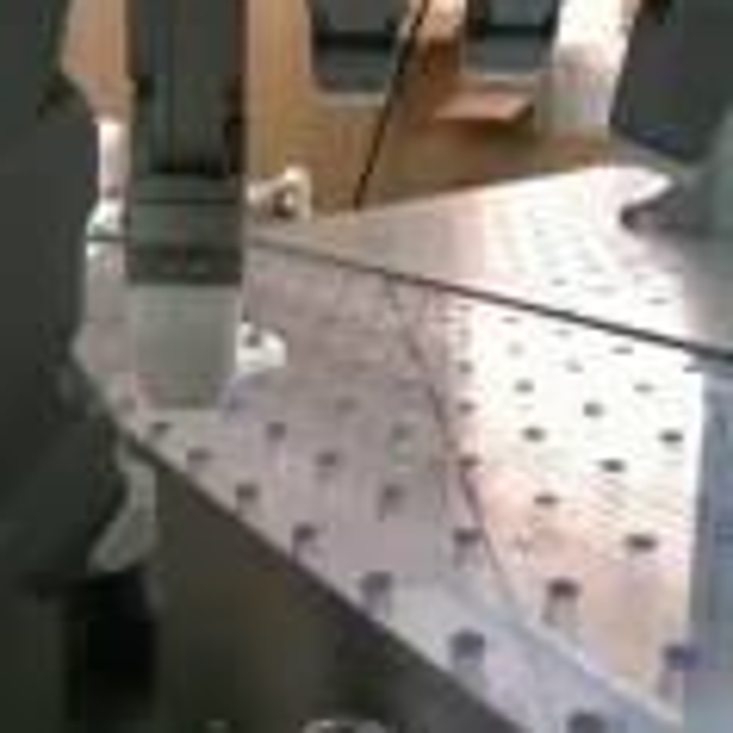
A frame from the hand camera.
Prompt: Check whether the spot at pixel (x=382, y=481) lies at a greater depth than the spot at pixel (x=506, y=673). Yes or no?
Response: Yes

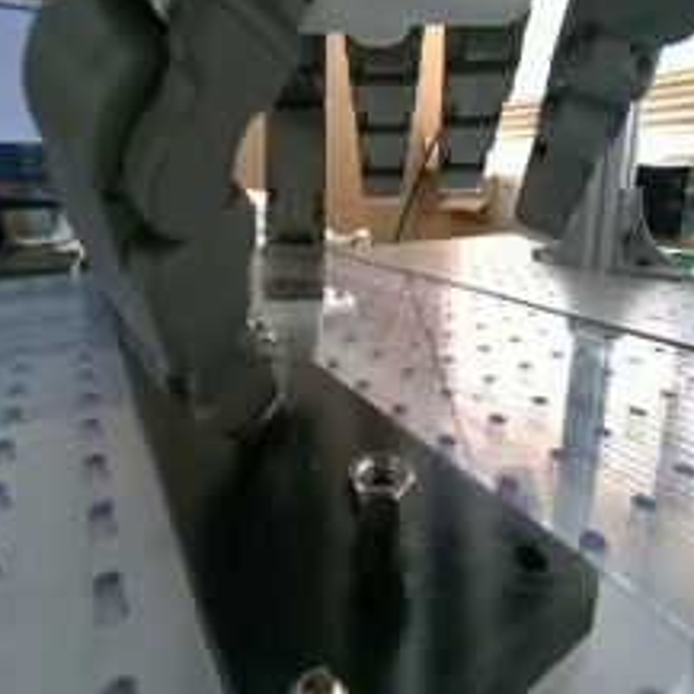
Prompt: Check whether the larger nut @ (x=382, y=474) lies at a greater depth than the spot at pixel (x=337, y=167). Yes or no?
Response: No

